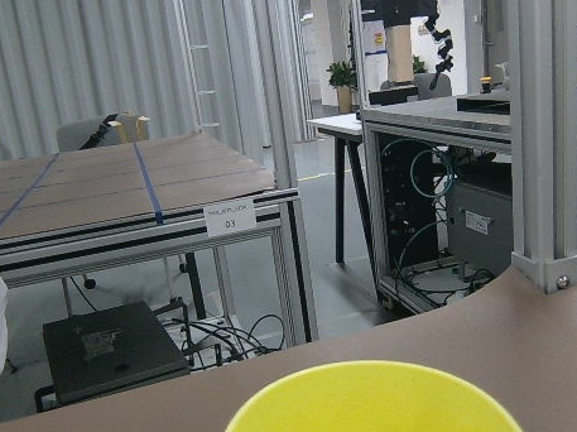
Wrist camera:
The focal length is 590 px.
Question: How far from the camera would you say the spot at pixel (491, 317) is in centimetres? No need to be exact.
Answer: 37

Question: How far away does the spot at pixel (188, 211) sit from the point where this was shot in centimetres? No need to be exact.
Answer: 95

Question: I need to know which of the spot at pixel (15, 272) and the spot at pixel (374, 378) is farther from the camera.
Answer: spot at pixel (15, 272)

